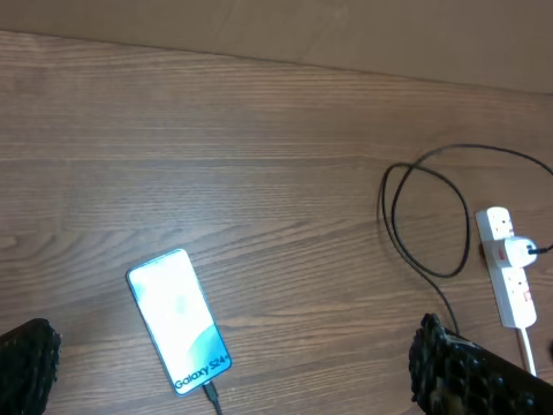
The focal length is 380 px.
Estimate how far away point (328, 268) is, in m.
0.545
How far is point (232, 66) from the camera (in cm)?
56.0
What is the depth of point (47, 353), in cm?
9.3
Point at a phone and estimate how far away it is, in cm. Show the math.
Location: (164, 281)
Edges: (154, 260), (205, 382)
Size in the image = sqrt((205 - 154)^2 + (382 - 260)^2) = 132 px
True size ≈ 15.7 cm
Depth = focal length * true size / size in the image = 380 * 15.7 / 132 = 45.2 cm
